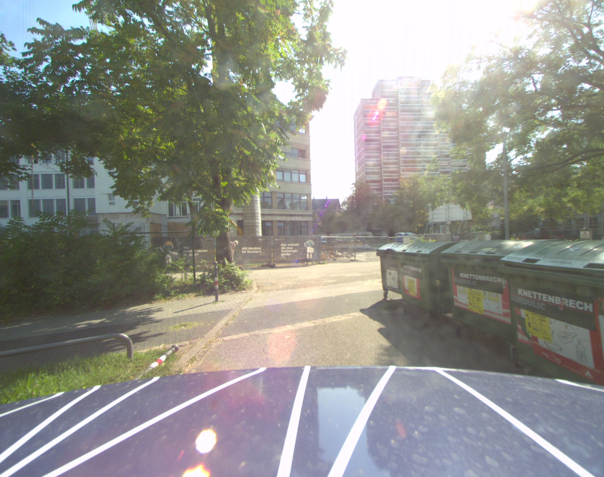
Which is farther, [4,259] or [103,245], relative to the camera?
[103,245]

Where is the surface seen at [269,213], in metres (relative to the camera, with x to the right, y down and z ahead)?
(-4.59, -3.58, 36.21)

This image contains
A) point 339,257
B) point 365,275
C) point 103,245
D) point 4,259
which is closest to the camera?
point 4,259

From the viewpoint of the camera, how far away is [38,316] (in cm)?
583

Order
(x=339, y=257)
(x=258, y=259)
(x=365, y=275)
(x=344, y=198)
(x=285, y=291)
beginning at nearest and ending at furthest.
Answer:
1. (x=285, y=291)
2. (x=365, y=275)
3. (x=258, y=259)
4. (x=339, y=257)
5. (x=344, y=198)

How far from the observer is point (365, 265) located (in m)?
16.3

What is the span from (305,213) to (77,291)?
34.1 m

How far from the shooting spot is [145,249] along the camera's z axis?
767 centimetres

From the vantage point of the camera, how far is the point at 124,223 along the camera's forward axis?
35.6 metres

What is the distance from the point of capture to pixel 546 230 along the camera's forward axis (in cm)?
4053

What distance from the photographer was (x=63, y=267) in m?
6.26

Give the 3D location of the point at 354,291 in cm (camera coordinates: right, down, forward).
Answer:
(176, 174, 826)

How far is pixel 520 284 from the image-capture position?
2495 mm

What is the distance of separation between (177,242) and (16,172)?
8.17m

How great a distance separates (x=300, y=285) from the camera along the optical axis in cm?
972

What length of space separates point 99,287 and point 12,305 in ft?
5.40

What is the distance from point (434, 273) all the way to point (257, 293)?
569 cm

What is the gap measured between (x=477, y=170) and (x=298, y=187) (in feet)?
94.3

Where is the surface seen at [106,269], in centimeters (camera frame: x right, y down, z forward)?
(-475, 75, 624)

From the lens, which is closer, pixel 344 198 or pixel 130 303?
pixel 130 303

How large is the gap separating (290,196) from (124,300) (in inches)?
1552

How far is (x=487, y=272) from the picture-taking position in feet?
10.1

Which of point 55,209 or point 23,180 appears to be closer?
point 23,180
